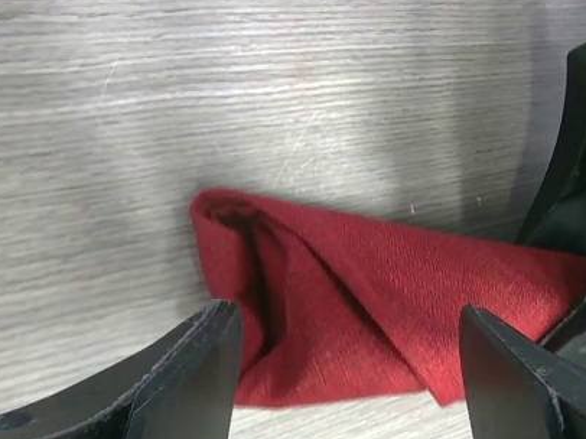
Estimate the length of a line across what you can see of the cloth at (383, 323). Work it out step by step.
True size: about 6.2 cm
Edge pixels: (370, 396), (402, 226)
Size in pixels = sqrt((402 - 370)^2 + (396 - 226)^2) = 173 px
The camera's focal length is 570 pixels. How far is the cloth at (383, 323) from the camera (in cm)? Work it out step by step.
Distance = focal length * true size / size in pixels = 570 * 6.2 / 173 = 20.4 cm
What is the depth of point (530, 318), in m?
0.199
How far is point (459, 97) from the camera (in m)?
0.225
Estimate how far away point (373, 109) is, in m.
0.206
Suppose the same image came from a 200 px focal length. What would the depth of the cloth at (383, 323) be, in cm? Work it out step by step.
Distance = focal length * true size / size in pixels = 200 * 6.2 / 173 = 7.2 cm
